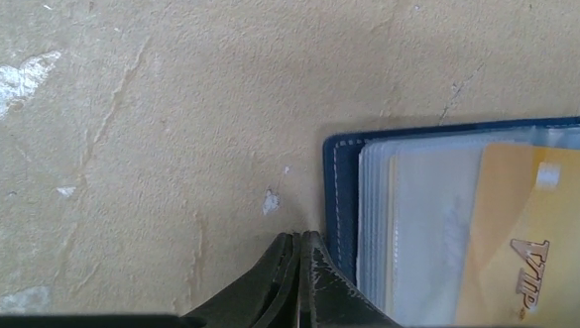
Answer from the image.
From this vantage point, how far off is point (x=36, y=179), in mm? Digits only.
135
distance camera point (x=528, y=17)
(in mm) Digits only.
152
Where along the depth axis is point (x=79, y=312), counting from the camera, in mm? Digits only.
145
